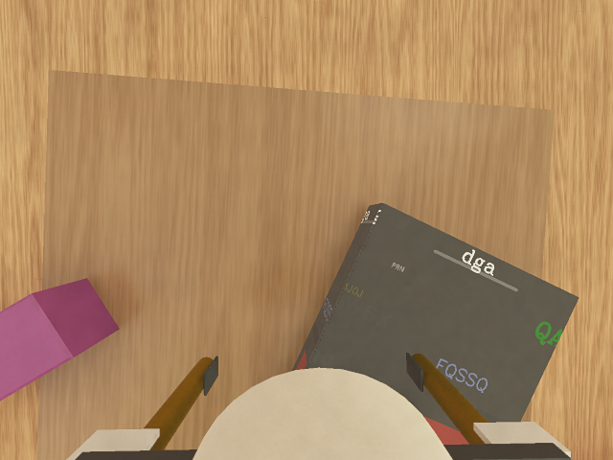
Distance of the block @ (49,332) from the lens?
It's 0.147 meters away.
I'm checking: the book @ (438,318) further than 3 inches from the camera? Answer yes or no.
Yes
